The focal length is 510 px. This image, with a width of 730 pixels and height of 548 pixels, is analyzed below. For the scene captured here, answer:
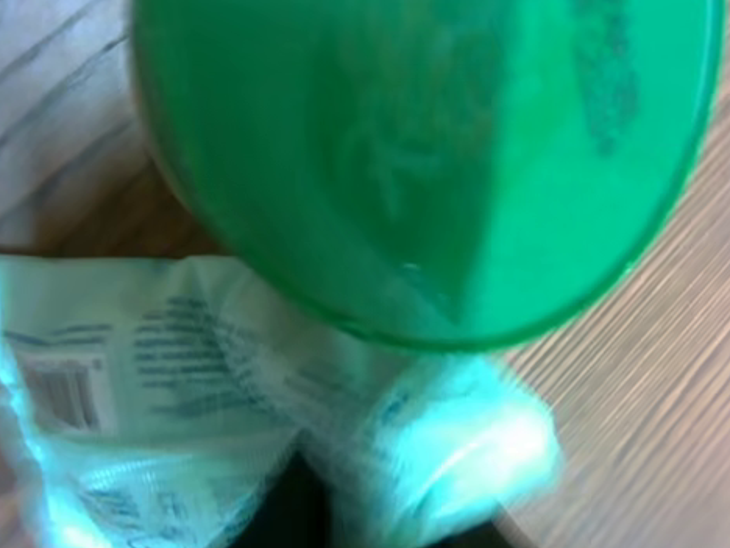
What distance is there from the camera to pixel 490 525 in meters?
0.061

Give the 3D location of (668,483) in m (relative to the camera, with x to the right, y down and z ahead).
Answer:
(0.147, 0.101, 0.237)

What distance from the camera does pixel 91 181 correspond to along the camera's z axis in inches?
4.45

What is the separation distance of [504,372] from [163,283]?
116 millimetres

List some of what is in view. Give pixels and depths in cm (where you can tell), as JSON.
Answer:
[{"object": "green round lid", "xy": [423, 150]}, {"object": "packet", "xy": [189, 402]}, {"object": "barcode", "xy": [61, 391], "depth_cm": 11.2}]

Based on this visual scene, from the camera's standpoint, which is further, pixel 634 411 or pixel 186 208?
pixel 634 411

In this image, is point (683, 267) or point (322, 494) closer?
point (322, 494)

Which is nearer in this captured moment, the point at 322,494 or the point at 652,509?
the point at 322,494

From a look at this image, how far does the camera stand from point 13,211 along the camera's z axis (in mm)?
108

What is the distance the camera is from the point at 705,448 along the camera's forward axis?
0.245 m

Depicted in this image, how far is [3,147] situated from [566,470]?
212mm

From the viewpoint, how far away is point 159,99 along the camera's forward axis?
113mm

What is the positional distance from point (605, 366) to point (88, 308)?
18.1 cm

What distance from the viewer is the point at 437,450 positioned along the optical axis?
0.260 ft

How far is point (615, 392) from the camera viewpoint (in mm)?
205

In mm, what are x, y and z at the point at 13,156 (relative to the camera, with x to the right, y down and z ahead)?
(-72, -24, 106)

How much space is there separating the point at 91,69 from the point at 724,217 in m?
0.237

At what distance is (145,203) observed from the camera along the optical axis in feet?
0.389
